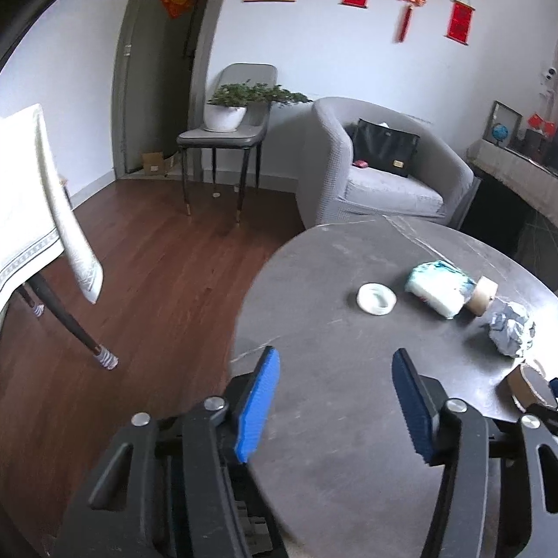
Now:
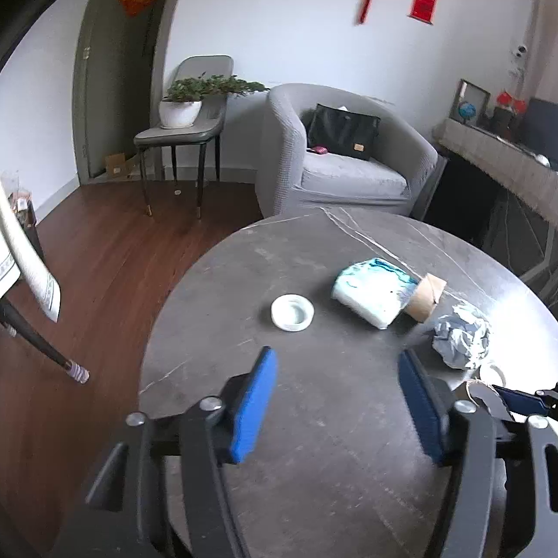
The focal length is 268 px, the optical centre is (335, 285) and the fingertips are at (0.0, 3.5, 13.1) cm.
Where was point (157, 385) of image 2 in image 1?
[250, 354]
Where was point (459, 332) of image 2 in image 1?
[513, 322]
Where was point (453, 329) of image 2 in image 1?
[508, 319]
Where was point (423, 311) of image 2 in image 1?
[481, 306]
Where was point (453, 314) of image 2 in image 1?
[506, 308]
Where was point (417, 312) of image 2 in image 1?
[477, 306]
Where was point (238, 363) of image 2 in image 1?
[333, 340]
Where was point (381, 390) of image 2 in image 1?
[452, 368]
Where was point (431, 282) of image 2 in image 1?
[486, 283]
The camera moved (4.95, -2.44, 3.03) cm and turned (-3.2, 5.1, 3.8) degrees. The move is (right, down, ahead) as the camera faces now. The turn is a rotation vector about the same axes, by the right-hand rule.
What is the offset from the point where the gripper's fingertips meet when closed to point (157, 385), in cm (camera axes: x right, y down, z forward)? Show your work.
Match in image 1: (250, 354)
Lens distortion: too large to triangulate
Depth ≈ 14.0 cm
Right of the camera ≈ -11.9 cm
Down from the camera ≈ 6.7 cm
Offset = (right, down, depth) − fingertips = (-11.9, 6.7, 14.0) − (0.0, 3.5, 13.1) = (-11.9, 3.2, 0.9) cm
Is that point where the fingertips would close? no
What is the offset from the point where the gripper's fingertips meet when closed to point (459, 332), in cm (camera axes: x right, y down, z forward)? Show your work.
Match in image 1: (513, 322)
Lens distortion: large, but it has little effect on this depth
Without the rotation = (513, 322) rotated by (3.2, -5.1, -3.8) degrees = (481, 295)
Parallax in y = 295 − 332 = -37 px
Pixels from centre = 295 − 285 = 10 px
Depth = (focal length × move down − pixels from centre × move ahead) ÷ parallax = (268 × (-2.44) − 10 × 3.03) ÷ (-37) = (-653.92 − 30.3) ÷ (-37) = -684.22 ÷ (-37) = 18.5 cm
Right of the camera ≈ 9.4 cm
Down from the camera ≈ 3.6 cm
Offset = (right, down, depth) − fingertips = (9.4, 3.6, 18.5) − (0.0, 3.5, 13.1) = (9.4, 0.1, 5.4) cm
Is that point where the fingertips would close? no
